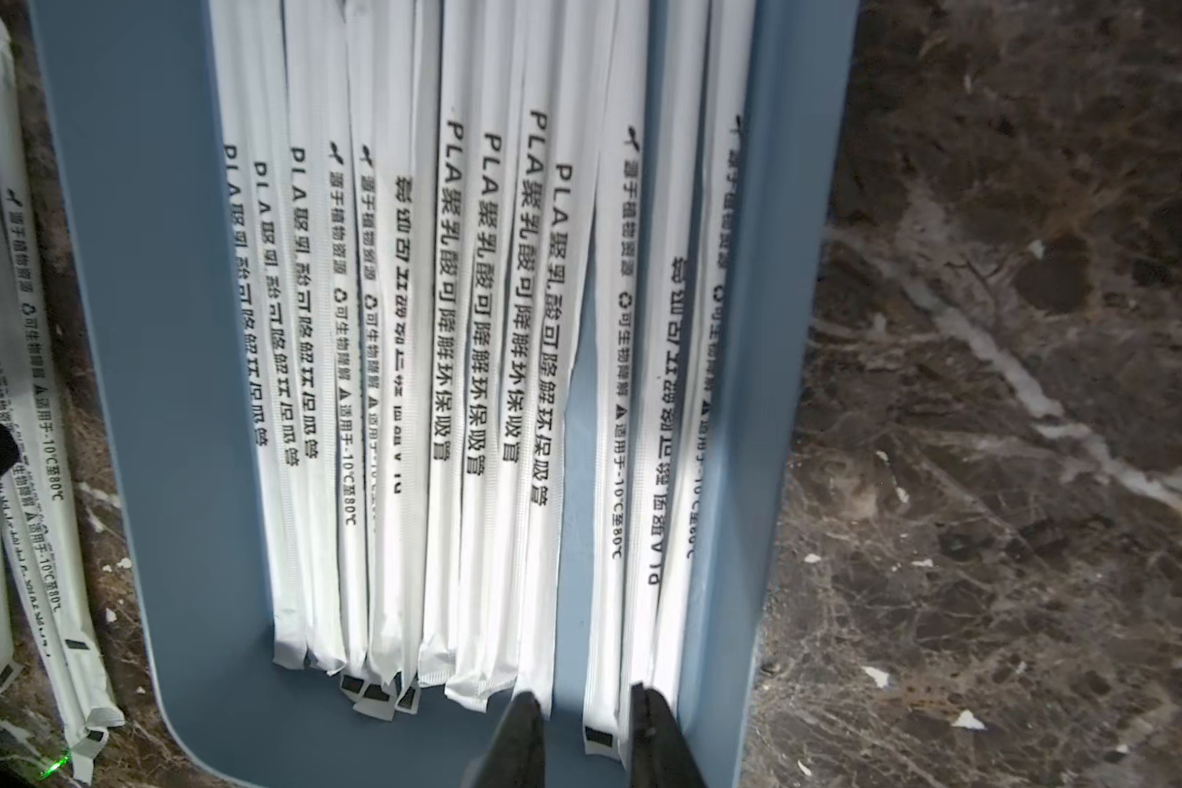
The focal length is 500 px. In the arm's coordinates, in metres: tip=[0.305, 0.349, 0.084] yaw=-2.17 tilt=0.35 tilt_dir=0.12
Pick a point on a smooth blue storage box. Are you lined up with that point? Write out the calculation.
Smooth blue storage box: at (134, 355)
Going straight down, the gripper lands at: (630, 559)
Gap right in the image ≈ -0.139 m
Gap up in the image ≈ 0.059 m
Image right, in the arm's axes = (cos(yaw), sin(yaw)) = (cos(-2.17), sin(-2.17)) = (-0.564, -0.826)
Image up, in the arm's axes = (-sin(yaw), cos(yaw)) = (0.826, -0.564)
Move = gap right * image right + gap up * image up = -0.139 * (-0.564, -0.826) + 0.059 * (0.826, -0.564) = (0.127, 0.082) m
Target = tip + move = (0.305, 0.349) + (0.127, 0.082) = (0.432, 0.431) m
Length of the move = sqrt(0.127^2 + 0.082^2) = 0.151 m
Lined up (within 0.02 m)? 0.151 >= 0.02, so no
